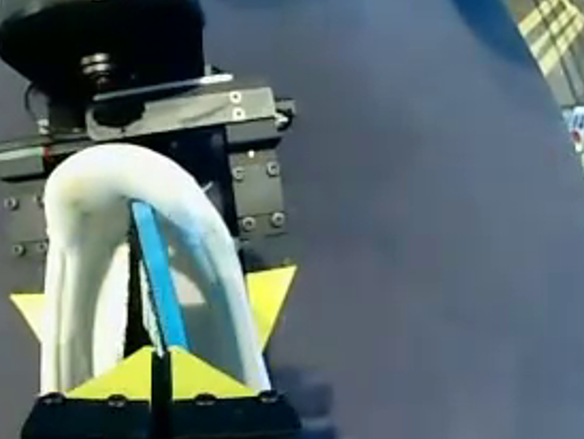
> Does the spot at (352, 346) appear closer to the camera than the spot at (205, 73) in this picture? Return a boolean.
False
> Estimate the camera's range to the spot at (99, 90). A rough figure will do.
154 mm
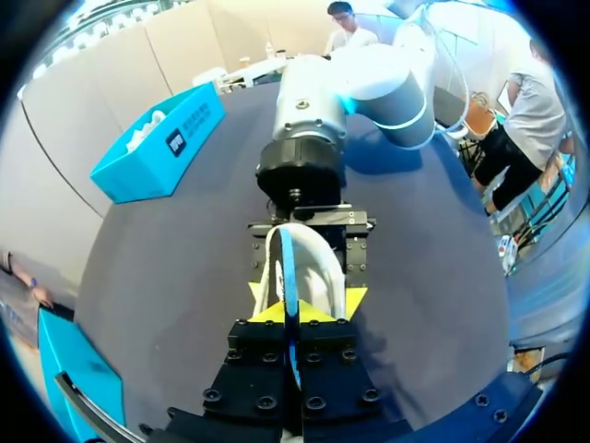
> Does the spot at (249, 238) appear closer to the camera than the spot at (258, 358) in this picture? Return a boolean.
False
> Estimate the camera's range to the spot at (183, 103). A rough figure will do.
354 mm
